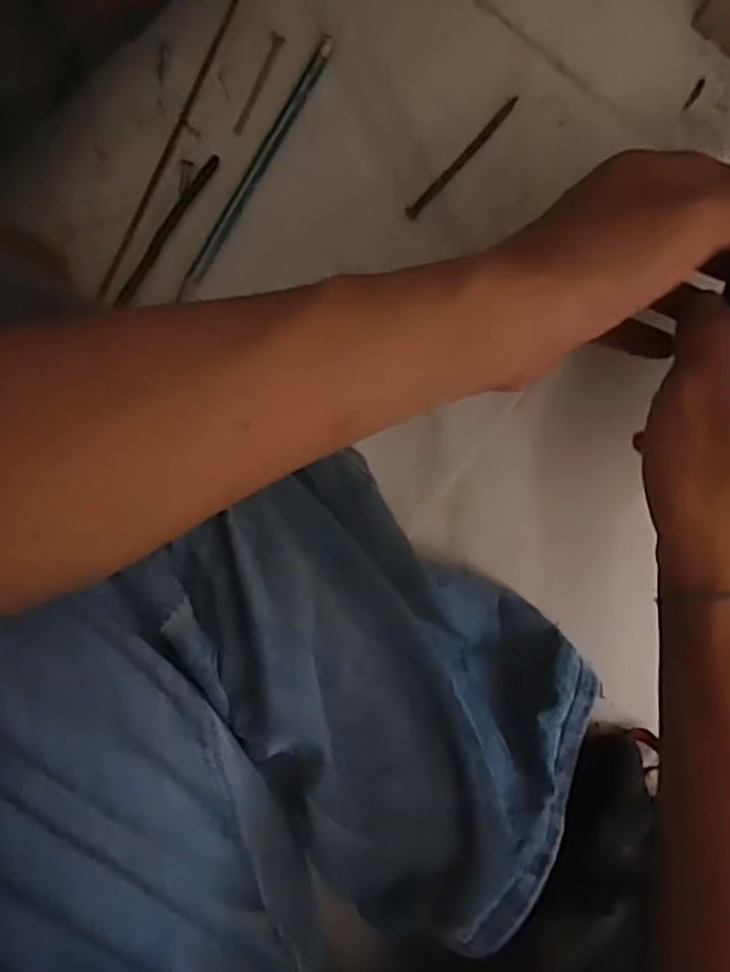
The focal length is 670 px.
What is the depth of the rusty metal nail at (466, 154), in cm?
34.8
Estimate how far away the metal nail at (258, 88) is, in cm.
35.3
